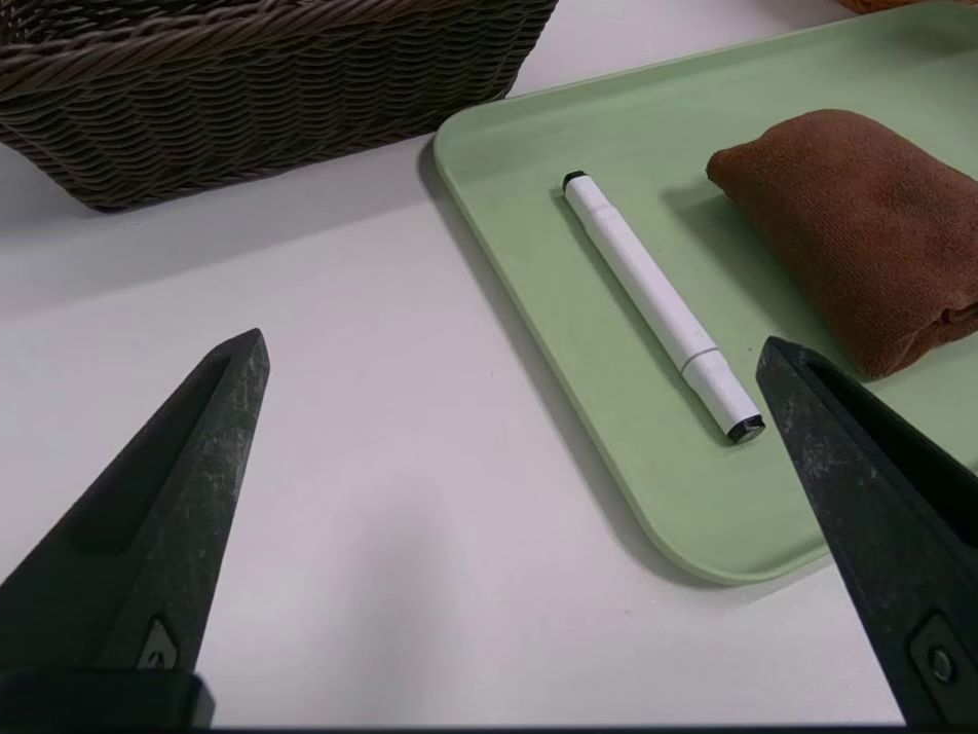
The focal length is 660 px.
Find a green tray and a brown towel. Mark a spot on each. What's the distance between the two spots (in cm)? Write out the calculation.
Green tray: pixel (928, 65), depth ≈ 39.9 cm
Brown towel: pixel (914, 255), depth ≈ 25.0 cm
Offset in the image plane ≈ 18.2 cm
Depth offset = 39.9 − 25.0 = 14.9 cm
Total distance = √(offset in the image plane² + depth offset²) = √(18.2² + 14.9²) = 23.5 cm
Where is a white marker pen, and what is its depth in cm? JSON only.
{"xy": [686, 340], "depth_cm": 26.8}
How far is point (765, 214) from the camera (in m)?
0.292
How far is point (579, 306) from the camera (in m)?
0.294
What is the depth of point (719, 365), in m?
0.261
